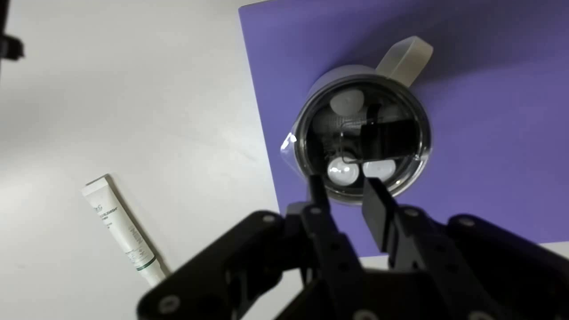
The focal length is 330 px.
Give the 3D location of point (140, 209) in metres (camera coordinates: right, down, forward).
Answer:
(-0.160, 0.052, 0.358)

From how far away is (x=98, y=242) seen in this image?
1.250 ft

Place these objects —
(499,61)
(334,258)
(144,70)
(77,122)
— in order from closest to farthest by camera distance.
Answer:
(334,258) → (499,61) → (144,70) → (77,122)

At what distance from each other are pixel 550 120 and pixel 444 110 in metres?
0.087

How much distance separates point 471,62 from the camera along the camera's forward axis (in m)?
0.270

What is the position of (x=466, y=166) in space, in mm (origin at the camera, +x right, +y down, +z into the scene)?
(165, 4, 299)

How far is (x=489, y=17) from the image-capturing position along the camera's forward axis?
0.845ft

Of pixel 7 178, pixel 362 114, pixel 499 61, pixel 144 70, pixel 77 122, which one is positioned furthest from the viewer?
pixel 7 178

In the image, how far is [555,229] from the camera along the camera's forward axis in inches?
12.21

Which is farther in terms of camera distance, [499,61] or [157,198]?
[157,198]

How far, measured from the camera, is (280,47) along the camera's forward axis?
28.2cm

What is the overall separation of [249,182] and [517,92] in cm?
25.1

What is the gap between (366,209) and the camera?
16.3cm

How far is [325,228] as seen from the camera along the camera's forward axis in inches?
4.44

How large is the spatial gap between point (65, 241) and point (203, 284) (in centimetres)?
38.7

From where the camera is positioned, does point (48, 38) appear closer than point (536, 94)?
No

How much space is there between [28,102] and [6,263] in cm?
22.3

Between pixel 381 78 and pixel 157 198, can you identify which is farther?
pixel 157 198

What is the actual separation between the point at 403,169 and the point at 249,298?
14.1cm

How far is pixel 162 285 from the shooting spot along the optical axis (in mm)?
87

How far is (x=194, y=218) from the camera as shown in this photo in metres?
0.355

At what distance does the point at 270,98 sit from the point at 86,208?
0.807 ft

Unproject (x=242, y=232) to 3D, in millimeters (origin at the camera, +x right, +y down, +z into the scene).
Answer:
(-15, 24, 111)
